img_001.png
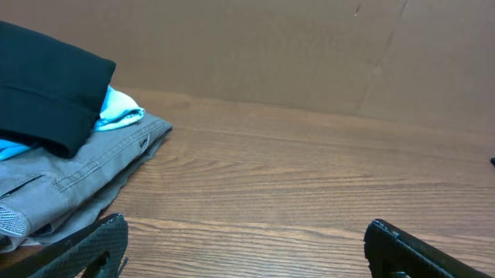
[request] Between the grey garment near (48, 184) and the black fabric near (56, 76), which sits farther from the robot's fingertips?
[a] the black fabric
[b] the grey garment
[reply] a
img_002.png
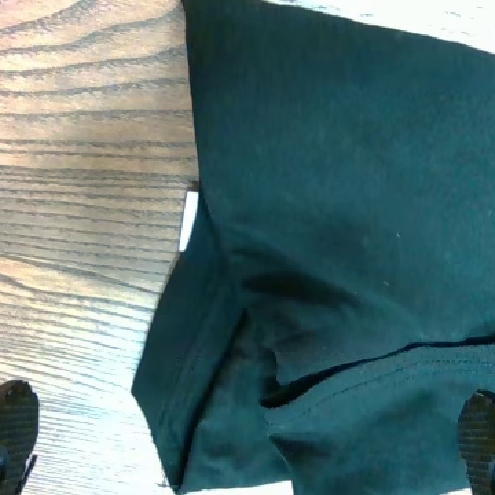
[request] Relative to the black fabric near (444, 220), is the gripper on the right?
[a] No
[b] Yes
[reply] a
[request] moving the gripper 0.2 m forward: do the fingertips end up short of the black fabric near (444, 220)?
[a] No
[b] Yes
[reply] a
